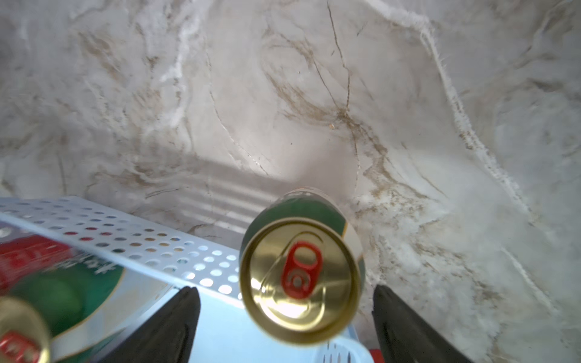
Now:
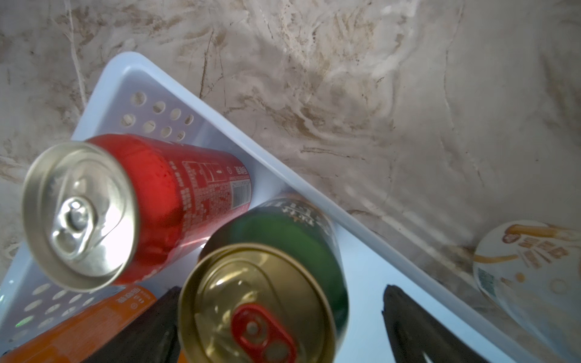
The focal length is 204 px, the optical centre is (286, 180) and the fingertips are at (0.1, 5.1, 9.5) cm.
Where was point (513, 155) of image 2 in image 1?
[276, 146]
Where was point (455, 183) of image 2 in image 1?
[249, 179]
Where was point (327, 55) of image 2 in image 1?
[137, 123]
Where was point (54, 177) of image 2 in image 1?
out of view
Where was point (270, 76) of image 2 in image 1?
[106, 152]
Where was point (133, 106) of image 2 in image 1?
out of view
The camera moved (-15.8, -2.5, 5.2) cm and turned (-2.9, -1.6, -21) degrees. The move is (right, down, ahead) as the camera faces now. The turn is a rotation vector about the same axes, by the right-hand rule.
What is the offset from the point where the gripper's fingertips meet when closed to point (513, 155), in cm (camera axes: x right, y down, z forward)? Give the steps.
In image 1: (276, 146)
Lens distortion: small
Without the rotation = (276, 146) rotated by (2.9, 1.6, 21) degrees = (296, 135)
Parallax in x = 296 - 513 = -217 px
Pixels from centre = 296 - 286 = 10 px
Depth = (focal length * move right - pixels from centre * move ahead) / parallax = (204 * (-15.8) - 10 * 5.2) / (-217) = (-3223.2 - 52) / (-217) = -3275.2 / (-217) = 15.1 cm
Right of the camera: about 16.9 cm
Down from the camera: about -1.7 cm
Offset = (right, down, depth) - fingertips = (16.9, -1.7, 15.1) - (0.1, 5.1, 9.5) = (16.8, -6.8, 5.6) cm
Would closing now pinch that exact spot? no
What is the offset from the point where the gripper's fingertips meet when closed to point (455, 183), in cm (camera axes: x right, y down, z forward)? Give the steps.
In image 1: (249, 179)
Lens distortion: small
Without the rotation = (249, 179) rotated by (2.9, 1.6, 21) degrees = (259, 157)
Parallax in x = 259 - 455 = -196 px
Pixels from centre = 259 - 286 = -27 px
Depth = (focal length * move right - pixels from centre * move ahead) / parallax = (204 * (-15.8) - (-27) * 5.2) / (-196) = (-3223.2 - (-140.4)) / (-196) = -3082.8 / (-196) = 15.7 cm
Right of the camera = (x - centre x) * depth / focal length = (455 - 286) * 15.7 / 204 = 13.0 cm
Down from the camera = (y - centre y) * depth / focal length = (183 - 180) * 15.7 / 204 = 0.2 cm
Offset = (right, down, depth) - fingertips = (13.0, 0.2, 15.7) - (0.1, 5.1, 9.5) = (12.9, -4.9, 6.2) cm
Would closing now pinch that exact spot? no
